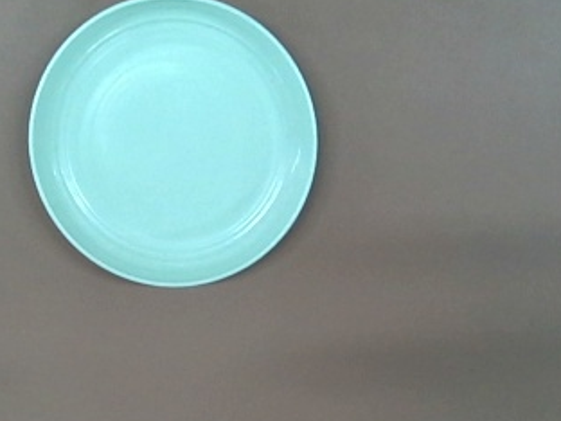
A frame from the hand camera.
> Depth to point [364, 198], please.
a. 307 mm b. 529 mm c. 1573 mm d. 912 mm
b. 529 mm
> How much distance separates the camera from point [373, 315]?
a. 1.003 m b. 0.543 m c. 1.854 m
b. 0.543 m
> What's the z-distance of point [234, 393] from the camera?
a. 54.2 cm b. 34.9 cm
a. 54.2 cm
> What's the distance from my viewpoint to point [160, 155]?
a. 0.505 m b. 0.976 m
a. 0.505 m
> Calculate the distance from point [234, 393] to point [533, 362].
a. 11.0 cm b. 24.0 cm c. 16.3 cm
b. 24.0 cm
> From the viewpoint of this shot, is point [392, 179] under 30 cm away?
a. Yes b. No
b. No
